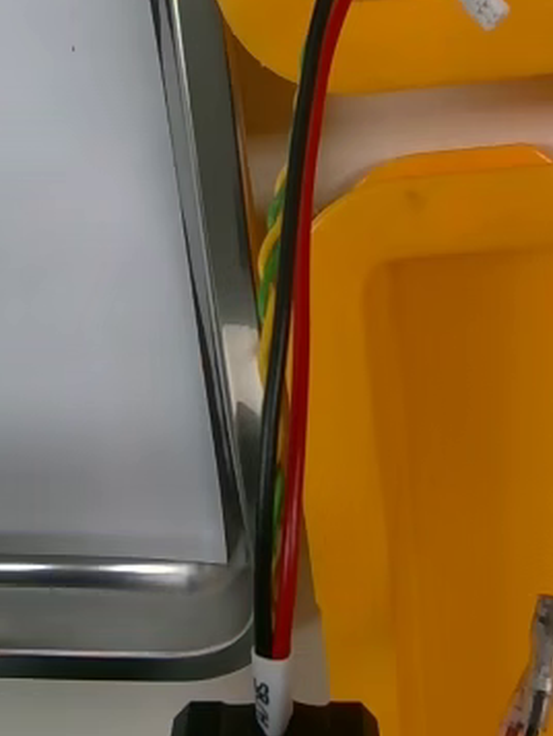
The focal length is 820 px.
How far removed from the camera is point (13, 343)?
9.62 inches

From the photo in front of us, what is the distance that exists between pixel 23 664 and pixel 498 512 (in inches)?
6.03

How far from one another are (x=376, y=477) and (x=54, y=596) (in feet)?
0.475

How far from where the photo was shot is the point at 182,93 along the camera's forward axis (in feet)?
0.604

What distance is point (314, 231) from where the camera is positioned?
0.491ft

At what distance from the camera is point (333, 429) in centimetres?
16.5

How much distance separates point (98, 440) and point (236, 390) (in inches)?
2.45

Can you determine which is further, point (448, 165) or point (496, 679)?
point (496, 679)

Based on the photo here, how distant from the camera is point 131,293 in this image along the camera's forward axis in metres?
0.232

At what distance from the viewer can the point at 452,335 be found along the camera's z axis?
0.226 meters

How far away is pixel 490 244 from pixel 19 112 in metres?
0.136

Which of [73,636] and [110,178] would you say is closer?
[110,178]

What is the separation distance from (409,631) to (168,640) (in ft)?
0.256

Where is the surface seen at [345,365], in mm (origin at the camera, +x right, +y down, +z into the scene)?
(14, 0, 160)

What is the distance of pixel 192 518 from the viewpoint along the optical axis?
0.851 feet

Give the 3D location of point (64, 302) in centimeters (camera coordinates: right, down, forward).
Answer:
(-6.1, -1.9, 23.6)

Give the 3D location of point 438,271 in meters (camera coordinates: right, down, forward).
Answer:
(0.044, -0.026, 0.219)

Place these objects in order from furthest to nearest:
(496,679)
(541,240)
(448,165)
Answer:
(496,679) → (448,165) → (541,240)

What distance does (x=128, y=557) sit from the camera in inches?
10.62

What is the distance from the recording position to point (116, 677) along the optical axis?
0.830 feet

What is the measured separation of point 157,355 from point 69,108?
73 millimetres

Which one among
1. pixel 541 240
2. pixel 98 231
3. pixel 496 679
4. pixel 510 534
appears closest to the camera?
pixel 541 240

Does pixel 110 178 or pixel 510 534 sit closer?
pixel 110 178
